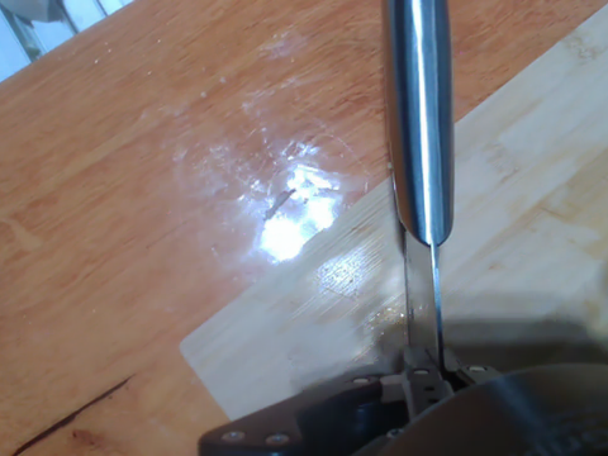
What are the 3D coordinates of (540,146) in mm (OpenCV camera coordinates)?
(112, -39, 267)

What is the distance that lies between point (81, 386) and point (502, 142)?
23.9 centimetres

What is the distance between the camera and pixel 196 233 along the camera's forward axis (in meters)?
0.295

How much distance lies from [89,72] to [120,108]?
2.5 centimetres

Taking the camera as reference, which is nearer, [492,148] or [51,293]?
[492,148]

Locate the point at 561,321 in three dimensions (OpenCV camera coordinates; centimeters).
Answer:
(11.9, 4.3, 26.0)

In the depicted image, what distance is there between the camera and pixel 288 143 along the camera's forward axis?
0.295 meters

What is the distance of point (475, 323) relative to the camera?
0.866ft

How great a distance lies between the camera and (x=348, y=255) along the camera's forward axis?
27.1 centimetres

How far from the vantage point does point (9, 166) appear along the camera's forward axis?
12.01 inches

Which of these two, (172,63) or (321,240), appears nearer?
(321,240)

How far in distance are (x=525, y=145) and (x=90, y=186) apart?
0.714 ft

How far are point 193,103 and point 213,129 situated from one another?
18 mm

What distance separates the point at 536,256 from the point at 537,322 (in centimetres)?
3.1

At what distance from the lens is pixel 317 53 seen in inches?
11.70

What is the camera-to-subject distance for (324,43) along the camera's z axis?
29.7 centimetres

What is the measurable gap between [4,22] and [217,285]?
0.596 feet

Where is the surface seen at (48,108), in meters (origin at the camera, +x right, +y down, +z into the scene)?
(-0.132, -0.062, 0.306)

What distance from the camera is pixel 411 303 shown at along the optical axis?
26.6 centimetres

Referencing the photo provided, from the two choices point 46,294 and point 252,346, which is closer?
point 252,346

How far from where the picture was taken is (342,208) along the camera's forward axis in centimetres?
29.0
